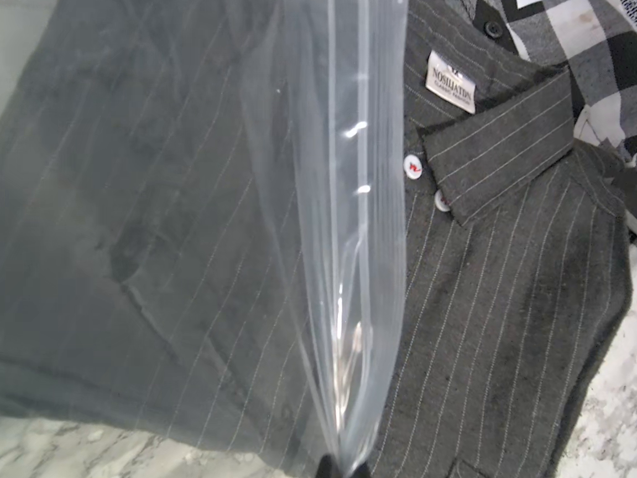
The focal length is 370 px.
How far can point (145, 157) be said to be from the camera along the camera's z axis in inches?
6.33

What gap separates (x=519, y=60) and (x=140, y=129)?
240 millimetres

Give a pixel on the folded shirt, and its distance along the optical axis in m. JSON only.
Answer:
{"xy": [510, 298], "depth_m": 0.217}

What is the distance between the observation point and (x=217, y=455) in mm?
159

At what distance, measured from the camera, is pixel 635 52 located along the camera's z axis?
11.09 inches

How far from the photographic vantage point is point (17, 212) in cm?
14.6

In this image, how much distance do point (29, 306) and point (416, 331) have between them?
0.549 ft

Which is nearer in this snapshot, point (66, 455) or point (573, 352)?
point (66, 455)

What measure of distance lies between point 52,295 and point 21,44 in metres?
0.10

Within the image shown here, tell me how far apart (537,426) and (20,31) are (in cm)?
31.4

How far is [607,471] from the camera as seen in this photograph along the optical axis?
0.26 m

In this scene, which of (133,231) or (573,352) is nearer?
(133,231)

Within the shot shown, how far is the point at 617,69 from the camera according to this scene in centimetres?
27.9

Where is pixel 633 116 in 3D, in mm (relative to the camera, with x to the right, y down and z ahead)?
(243, -88, 279)

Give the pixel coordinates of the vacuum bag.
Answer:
(344, 182)

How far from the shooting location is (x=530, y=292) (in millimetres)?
223

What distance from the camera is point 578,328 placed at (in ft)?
0.74

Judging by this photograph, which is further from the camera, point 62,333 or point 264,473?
point 264,473

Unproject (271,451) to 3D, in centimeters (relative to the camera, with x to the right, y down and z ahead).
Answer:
(-2.1, 9.2, 16.7)
